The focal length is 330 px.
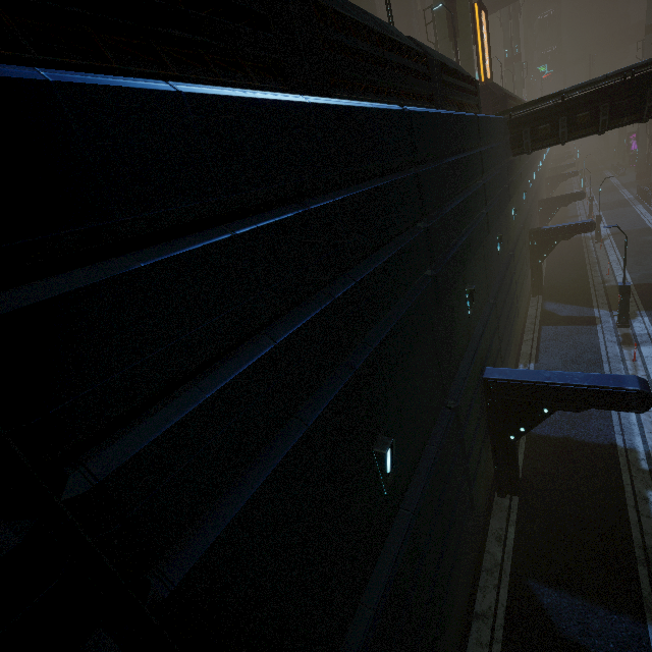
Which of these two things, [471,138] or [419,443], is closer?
[419,443]

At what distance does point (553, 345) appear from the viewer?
18188 mm

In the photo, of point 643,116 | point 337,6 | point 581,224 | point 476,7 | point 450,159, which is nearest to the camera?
point 337,6

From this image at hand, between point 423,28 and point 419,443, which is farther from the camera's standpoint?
point 423,28

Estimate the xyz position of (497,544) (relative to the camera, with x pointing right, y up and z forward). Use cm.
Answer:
(526, -669, 998)

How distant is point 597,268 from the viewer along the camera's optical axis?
25688 mm

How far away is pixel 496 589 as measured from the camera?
8.98 meters

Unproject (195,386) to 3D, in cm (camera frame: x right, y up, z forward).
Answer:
(-92, -42, 228)

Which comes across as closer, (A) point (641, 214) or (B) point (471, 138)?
(B) point (471, 138)

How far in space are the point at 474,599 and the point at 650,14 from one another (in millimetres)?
68531

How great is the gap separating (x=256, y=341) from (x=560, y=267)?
32863 mm

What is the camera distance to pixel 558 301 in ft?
74.2

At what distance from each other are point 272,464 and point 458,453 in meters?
6.13

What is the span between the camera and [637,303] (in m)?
19.7

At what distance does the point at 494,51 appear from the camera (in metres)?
73.6

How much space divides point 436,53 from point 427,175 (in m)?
6.62

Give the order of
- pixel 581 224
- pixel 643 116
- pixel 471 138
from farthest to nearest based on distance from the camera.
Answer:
pixel 581 224
pixel 643 116
pixel 471 138

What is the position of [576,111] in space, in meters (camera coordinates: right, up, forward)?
(10.54, 9.03, 13.73)

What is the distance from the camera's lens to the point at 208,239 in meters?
2.31

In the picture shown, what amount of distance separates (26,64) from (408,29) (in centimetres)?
4276

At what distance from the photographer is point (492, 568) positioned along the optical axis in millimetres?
9445

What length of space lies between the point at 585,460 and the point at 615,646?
5.54 meters

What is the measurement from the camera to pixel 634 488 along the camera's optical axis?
10336mm
